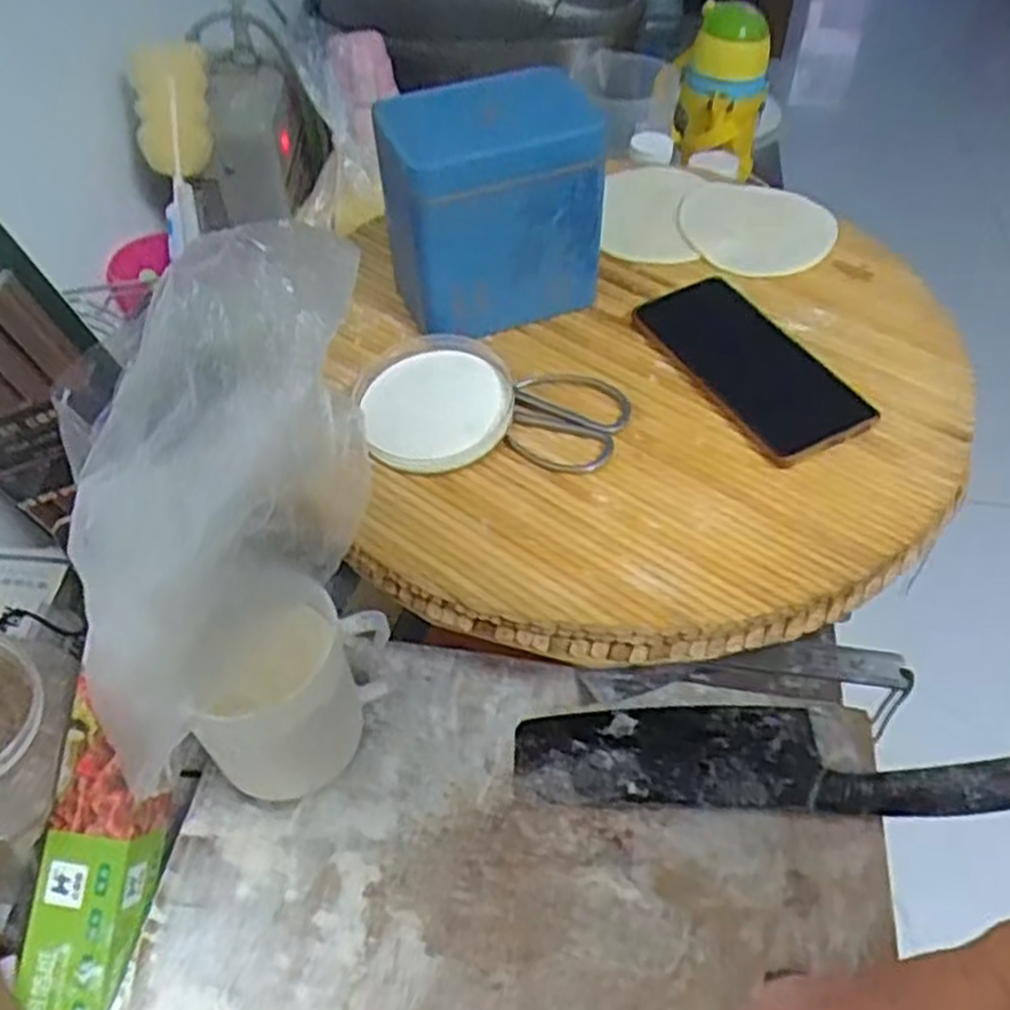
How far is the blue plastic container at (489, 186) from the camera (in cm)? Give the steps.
Edge pixels: (487, 76), (487, 336)
True span across the view ≈ 17.1 cm
Span in pixels = 336 - 76 = 260 px
Focal length ≈ 870 px
Depth = focal length · true span / span in pixels = 870 · 17.1 / 260 = 57.2 cm
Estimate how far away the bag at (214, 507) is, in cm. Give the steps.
Edge pixels: (325, 230), (138, 795)
True span across the view ≈ 29.5 cm
Span in pixels = √((325 - 138)² + (795 - 230)²) = 595 px
Depth = focal length · true span / span in pixels = 870 · 29.5 / 595 = 43.1 cm
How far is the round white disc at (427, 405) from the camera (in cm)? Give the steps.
Edge pixels: (358, 404), (514, 404)
True span across the view ≈ 9.6 cm
Span in pixels = 514 - 358 = 156 px
Depth = focal length · true span / span in pixels = 870 · 9.6 / 156 = 53.5 cm
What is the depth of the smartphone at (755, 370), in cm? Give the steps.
Edge pixels: (677, 289), (836, 444)
True span across the view ≈ 14.3 cm
Span in pixels = √((836 - 677)² + (444 - 289)²) = 222 px
Depth = focal length · true span / span in pixels = 870 · 14.3 / 222 = 56.0 cm
